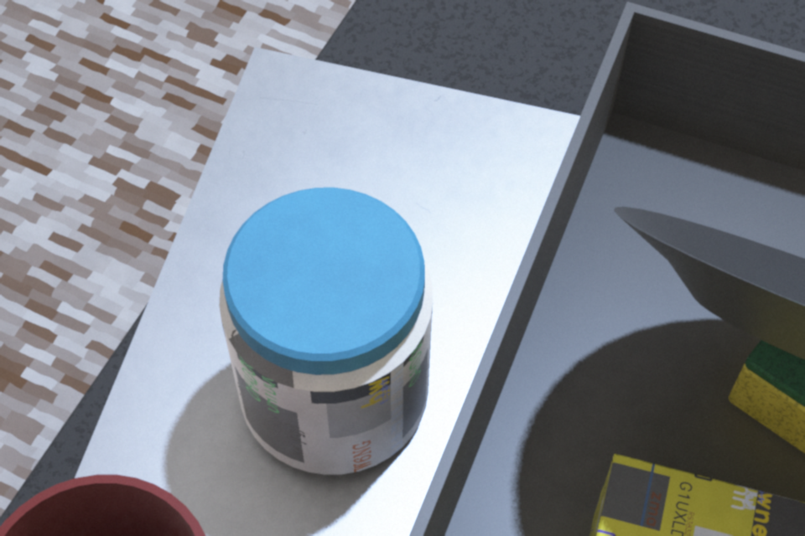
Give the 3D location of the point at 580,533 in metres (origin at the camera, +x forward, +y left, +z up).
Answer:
(0.552, -0.072, -0.108)

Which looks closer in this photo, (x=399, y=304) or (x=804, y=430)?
(x=399, y=304)

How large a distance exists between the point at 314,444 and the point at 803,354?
0.20m

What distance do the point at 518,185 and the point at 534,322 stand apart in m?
0.08

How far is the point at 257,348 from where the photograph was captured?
490 mm

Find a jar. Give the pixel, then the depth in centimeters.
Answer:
[329, 328], 48.5 centimeters

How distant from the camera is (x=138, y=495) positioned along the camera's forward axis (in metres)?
0.45

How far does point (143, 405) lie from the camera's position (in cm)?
58.4

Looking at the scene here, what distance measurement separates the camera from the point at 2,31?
6.236 feet

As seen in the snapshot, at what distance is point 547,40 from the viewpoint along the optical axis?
690 millimetres

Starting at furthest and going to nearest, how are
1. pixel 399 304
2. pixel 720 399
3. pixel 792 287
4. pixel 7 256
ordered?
pixel 7 256, pixel 720 399, pixel 792 287, pixel 399 304

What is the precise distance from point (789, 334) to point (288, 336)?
0.561 feet

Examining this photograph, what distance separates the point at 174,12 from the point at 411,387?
1.48m

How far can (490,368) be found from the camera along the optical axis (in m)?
0.51

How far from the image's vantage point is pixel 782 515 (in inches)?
19.51

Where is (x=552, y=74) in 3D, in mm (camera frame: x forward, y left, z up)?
(678, -74, 96)

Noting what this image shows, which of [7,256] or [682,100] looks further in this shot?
[7,256]

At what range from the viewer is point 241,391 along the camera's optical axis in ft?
1.77
